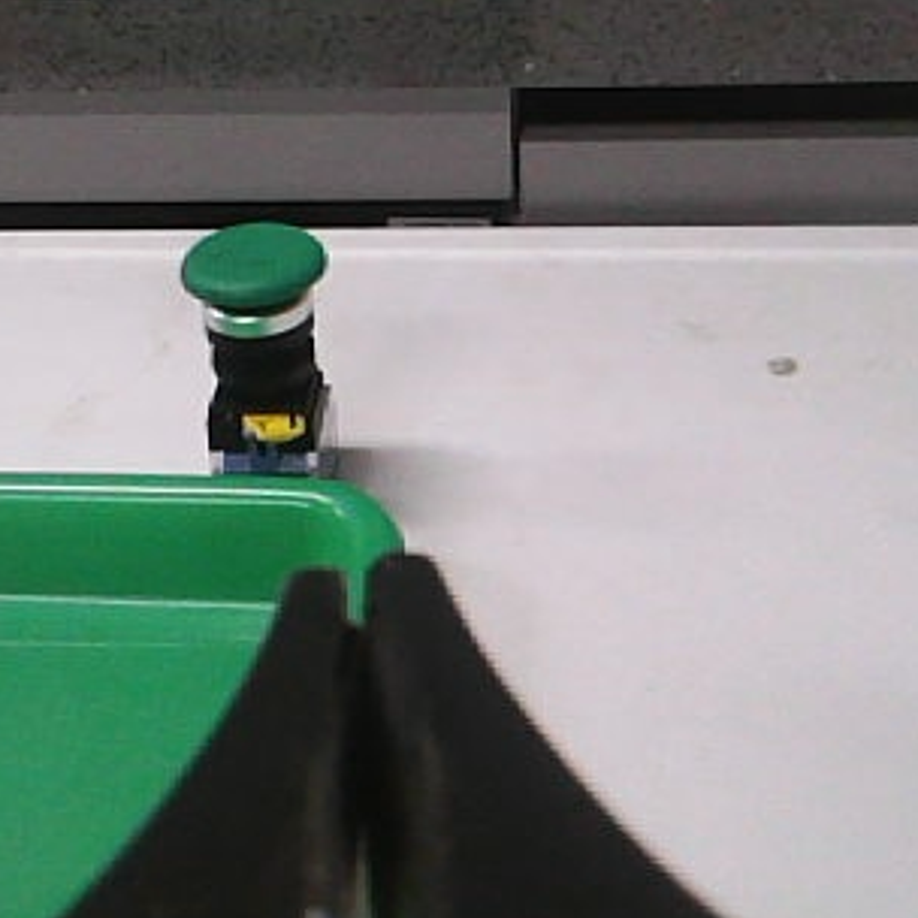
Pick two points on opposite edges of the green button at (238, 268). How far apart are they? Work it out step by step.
Real span: about 3.7 cm
Opposite edges: (182, 268), (324, 268)
Span in the image = 324 - 182 = 142 px
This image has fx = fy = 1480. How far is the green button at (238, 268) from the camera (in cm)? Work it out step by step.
Depth = focal length * real span / span in the image = 1480 * 3.7 / 142 = 38.6 cm
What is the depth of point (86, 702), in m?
0.359
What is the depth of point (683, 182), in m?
0.548
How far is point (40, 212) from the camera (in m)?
0.590
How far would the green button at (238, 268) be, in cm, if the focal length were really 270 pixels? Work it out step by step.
Depth = focal length * real span / span in the image = 270 * 3.7 / 142 = 7.0 cm
